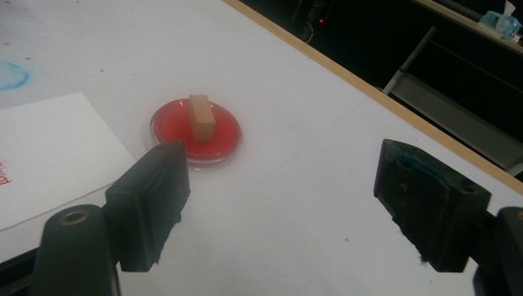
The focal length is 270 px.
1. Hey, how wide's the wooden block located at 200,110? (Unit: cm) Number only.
1.9
